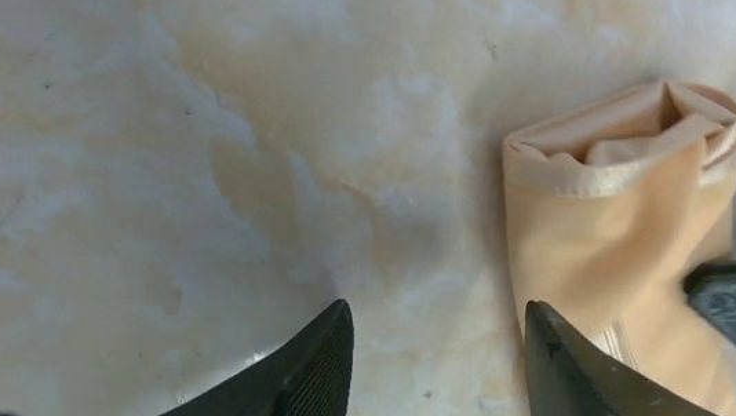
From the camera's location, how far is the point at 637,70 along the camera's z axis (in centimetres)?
17.5

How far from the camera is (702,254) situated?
0.185m

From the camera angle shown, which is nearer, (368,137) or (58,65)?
(58,65)

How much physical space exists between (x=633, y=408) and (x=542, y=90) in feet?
0.341

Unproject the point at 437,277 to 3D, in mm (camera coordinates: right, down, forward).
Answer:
(20, 19, 164)

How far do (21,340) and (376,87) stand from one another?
0.297 ft

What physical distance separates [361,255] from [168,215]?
47 mm

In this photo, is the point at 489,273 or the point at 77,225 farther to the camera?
the point at 489,273

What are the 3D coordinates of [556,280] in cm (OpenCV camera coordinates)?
(5.2, 2.0, 15.8)

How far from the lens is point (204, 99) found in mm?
127

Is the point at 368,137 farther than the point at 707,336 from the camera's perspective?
No

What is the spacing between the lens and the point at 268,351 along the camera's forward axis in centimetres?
14.8

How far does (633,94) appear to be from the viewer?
6.62 inches

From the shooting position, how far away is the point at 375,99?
5.60 inches

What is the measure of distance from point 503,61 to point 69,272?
11.1 cm

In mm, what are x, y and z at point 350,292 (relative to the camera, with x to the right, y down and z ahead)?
(-4, 22, 153)

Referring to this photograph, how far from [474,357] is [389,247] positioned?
5.1 centimetres

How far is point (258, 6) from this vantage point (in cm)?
12.6

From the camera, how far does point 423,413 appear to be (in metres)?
0.176

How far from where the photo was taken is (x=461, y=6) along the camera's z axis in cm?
14.5

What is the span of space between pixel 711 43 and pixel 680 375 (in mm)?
121

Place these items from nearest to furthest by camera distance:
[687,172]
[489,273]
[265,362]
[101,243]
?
1. [265,362]
2. [101,243]
3. [687,172]
4. [489,273]

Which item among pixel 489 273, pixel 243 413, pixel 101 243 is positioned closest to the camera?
pixel 243 413
